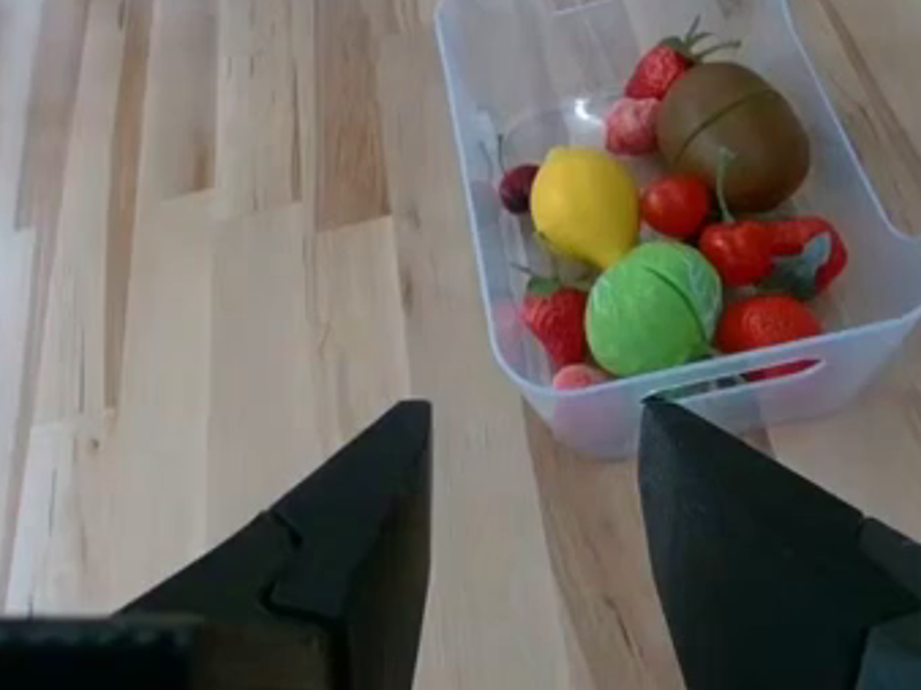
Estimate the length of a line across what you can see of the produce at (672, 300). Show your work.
Physical span: about 4.7 cm
Opposite edges: (587, 322), (720, 289)
Apparent span = sqrt((720 - 587)^2 + (322 - 289)^2) = 137 px
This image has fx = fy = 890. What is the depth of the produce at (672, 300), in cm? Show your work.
Depth = focal length * physical span / apparent span = 890 * 4.7 / 137 = 30.5 cm
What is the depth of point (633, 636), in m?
0.30
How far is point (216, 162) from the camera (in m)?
0.45
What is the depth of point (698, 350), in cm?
30.8
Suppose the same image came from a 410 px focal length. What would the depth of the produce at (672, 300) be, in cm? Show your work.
Depth = focal length * physical span / apparent span = 410 * 4.7 / 137 = 14.1 cm
